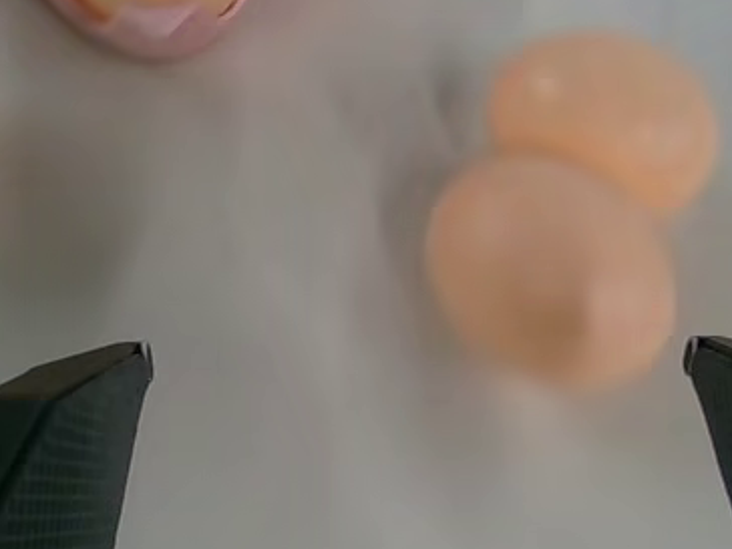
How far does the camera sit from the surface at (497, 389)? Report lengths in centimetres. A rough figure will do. Approximately 16 centimetres.
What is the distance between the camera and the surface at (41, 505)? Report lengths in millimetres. I'd estimate 69 millimetres.
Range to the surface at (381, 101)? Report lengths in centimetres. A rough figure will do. Looks like 19 centimetres.
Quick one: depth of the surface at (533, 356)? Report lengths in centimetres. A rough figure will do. Approximately 14 centimetres.
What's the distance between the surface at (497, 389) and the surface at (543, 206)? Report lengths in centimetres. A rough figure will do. 4 centimetres or so.
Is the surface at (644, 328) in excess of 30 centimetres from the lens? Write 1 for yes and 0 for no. 0
